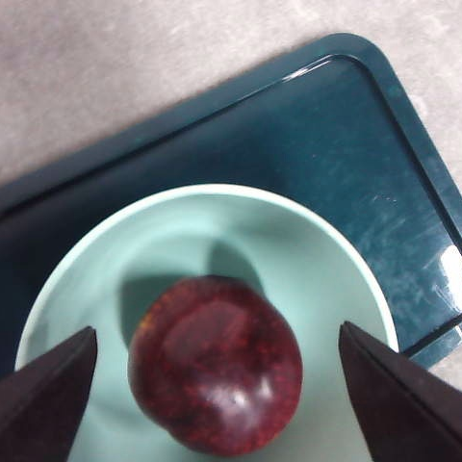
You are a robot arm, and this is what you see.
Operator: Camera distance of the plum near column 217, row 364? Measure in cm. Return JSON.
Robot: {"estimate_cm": 13.6}
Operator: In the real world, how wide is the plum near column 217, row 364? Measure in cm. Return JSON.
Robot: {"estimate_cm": 6.1}
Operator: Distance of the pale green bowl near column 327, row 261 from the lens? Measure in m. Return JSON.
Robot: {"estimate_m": 0.163}
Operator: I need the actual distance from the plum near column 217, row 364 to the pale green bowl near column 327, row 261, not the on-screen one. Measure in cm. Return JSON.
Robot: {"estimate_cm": 5.7}
